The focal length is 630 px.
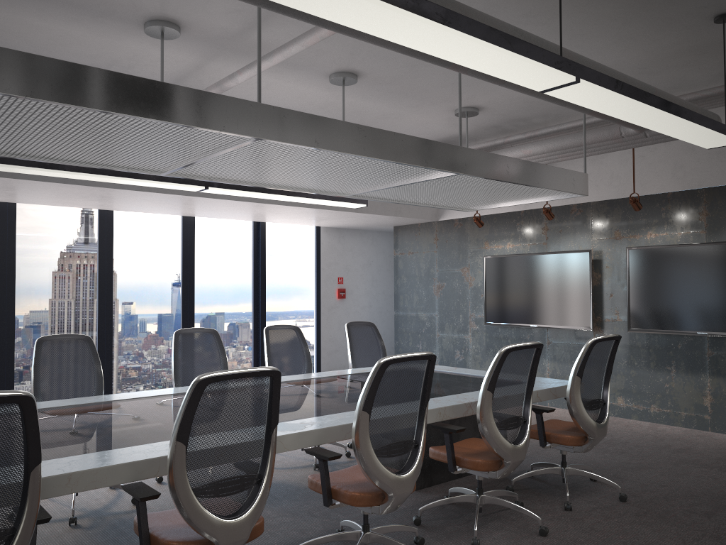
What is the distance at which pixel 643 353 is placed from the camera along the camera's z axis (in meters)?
7.07

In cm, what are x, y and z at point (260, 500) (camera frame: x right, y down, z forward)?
(-43, 96, 266)

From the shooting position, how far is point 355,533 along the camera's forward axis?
338cm

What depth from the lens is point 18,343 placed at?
759cm

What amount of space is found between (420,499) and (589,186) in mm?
4747

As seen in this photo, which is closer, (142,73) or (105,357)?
(142,73)

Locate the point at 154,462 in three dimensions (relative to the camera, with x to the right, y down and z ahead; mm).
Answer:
(-907, 824, 2732)

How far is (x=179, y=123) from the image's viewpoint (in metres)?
3.09

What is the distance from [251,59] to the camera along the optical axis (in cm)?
509

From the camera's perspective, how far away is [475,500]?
13.1 ft

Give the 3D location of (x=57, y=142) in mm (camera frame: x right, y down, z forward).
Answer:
(-1715, -730, 3526)

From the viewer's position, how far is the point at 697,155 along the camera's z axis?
666 cm

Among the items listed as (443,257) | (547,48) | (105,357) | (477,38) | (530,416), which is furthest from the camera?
(443,257)

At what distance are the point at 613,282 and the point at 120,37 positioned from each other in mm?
5749

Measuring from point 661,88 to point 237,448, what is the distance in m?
5.22

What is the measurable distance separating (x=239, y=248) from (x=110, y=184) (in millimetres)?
3245

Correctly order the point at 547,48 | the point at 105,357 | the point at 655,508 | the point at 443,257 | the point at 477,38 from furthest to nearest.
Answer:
the point at 443,257 > the point at 105,357 > the point at 655,508 > the point at 547,48 > the point at 477,38

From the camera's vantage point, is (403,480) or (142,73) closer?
(403,480)

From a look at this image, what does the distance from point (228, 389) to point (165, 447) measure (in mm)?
598

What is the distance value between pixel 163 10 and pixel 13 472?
318 centimetres

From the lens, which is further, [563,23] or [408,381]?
[563,23]

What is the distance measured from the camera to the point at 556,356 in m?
7.92

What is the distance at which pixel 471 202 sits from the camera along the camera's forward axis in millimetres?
5999
